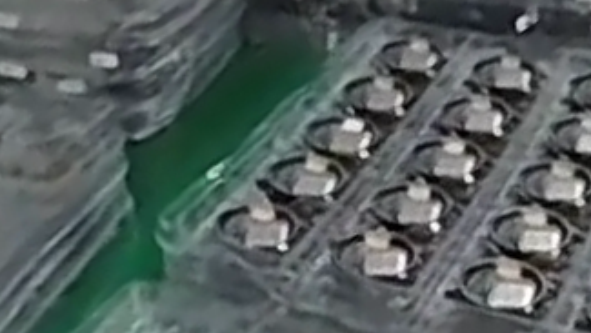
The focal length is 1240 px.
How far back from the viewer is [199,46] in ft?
3.080

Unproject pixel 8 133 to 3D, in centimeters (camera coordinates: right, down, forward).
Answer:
(-16.3, -1.8, 73.3)

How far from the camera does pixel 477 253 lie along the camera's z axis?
2.163ft

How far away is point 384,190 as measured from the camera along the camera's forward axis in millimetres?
716

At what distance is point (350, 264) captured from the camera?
0.654 metres

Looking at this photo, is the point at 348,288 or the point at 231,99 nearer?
the point at 348,288

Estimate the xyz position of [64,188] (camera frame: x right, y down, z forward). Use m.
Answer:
(-0.126, 0.012, 0.702)

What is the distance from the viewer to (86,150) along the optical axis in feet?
2.398

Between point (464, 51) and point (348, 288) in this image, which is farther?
point (464, 51)

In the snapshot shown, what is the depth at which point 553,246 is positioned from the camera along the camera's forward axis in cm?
66.2

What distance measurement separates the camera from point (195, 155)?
96.8 centimetres

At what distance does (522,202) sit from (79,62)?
13.02 inches

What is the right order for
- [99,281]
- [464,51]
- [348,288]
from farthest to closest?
1. [464,51]
2. [99,281]
3. [348,288]

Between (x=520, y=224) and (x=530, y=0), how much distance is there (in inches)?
11.65

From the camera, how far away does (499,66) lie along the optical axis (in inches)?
32.95

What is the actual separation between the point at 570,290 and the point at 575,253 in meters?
0.033

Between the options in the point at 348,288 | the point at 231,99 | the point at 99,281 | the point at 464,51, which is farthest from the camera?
the point at 231,99

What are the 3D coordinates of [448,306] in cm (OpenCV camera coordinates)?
(7.7, 7.1, 62.3)

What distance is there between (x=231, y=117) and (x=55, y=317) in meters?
0.288

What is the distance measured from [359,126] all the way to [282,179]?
7.6 cm

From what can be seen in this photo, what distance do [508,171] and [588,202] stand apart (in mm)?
55

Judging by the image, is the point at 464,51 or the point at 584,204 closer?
the point at 584,204

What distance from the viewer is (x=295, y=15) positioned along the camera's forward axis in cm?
99.6
